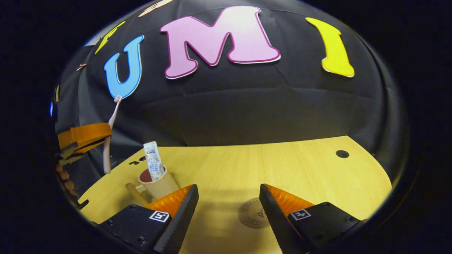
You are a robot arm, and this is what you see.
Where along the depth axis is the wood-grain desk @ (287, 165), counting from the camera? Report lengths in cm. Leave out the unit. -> 30.5
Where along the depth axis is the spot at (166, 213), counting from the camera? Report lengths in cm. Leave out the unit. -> 6.3
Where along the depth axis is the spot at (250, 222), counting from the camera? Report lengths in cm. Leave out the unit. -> 15.7
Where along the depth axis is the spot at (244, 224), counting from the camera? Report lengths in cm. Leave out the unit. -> 15.4
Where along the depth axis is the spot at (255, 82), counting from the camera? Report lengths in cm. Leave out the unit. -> 33.1
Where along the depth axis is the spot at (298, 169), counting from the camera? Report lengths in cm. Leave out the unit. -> 27.2
